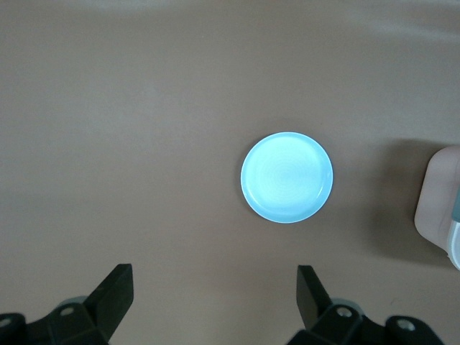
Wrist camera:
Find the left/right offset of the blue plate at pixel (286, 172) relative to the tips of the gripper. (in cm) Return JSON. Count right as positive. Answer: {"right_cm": 12.1}
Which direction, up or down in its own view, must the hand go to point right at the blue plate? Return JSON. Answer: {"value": "up"}
